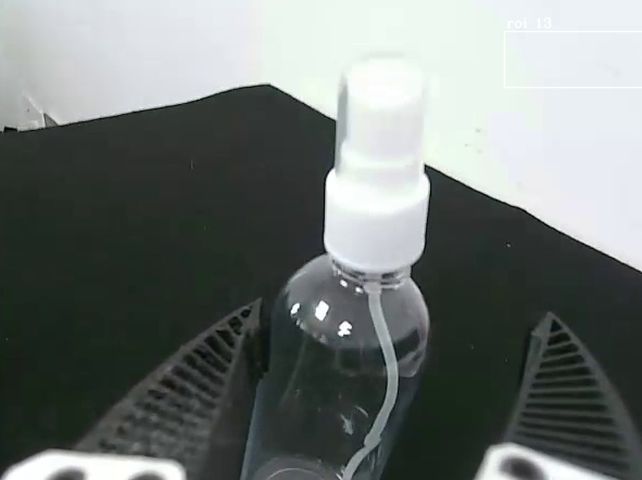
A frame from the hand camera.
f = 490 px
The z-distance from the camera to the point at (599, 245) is 38.7cm.
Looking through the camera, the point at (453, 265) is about 31.3cm away.
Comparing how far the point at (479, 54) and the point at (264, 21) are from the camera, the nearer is the point at (479, 54).
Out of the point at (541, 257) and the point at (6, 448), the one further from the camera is the point at (541, 257).
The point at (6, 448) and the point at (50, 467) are 13.7cm apart.
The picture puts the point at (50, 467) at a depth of 7.3cm.
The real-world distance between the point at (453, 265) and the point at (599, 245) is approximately 15.1cm.
